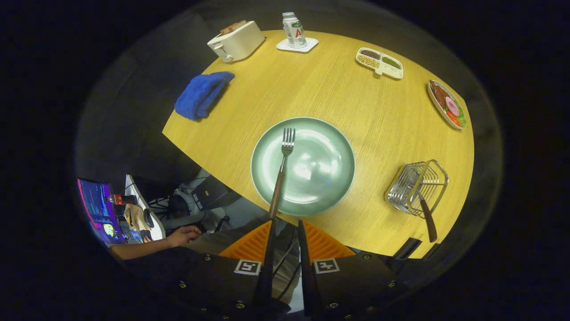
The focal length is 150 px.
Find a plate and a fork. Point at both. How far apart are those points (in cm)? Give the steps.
Plate: pixel (319, 163), depth: about 28.7 cm
Fork: pixel (287, 144), depth: about 30.3 cm
Gap in the image plane: about 7.8 cm
Depth gap = 30.3 - 28.7 = 1.6 cm
Straight-line distance = sqrt(gap in the image plane^2 + depth gap^2) = sqrt(7.8^2 + 1.6^2) = 8.0 cm
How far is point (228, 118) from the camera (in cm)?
36.3
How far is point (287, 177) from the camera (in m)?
0.297
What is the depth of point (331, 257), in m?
0.075
